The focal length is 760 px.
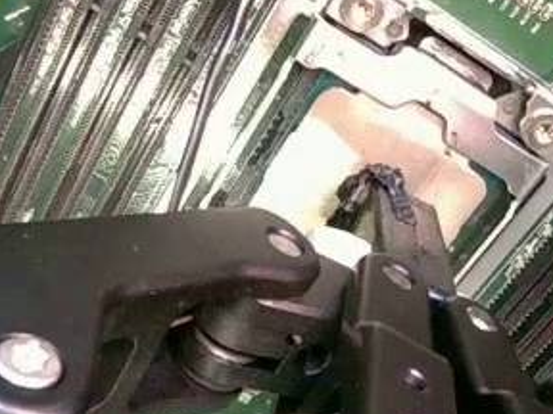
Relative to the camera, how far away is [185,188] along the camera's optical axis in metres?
0.174

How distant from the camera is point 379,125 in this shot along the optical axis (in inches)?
6.35

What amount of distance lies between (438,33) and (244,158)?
0.159 ft

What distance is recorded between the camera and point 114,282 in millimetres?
90

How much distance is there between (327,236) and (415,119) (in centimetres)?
3.7

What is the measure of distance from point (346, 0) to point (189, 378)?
0.082 metres

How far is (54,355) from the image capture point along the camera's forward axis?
0.075m

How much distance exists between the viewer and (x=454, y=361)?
0.115 m

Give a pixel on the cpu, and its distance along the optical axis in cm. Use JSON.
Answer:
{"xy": [365, 133], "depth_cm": 16.2}

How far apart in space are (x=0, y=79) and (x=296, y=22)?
6.0 centimetres

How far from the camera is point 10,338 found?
2.94 inches

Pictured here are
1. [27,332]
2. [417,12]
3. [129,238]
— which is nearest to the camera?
[27,332]

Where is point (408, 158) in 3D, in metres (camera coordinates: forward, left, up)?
(0.164, -0.028, 0.010)

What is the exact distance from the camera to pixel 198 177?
173 mm

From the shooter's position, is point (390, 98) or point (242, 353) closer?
point (242, 353)

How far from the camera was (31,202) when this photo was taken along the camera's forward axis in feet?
0.583

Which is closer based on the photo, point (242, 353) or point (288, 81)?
point (242, 353)

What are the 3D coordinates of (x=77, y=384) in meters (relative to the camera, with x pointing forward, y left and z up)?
(0.073, 0.019, -0.017)
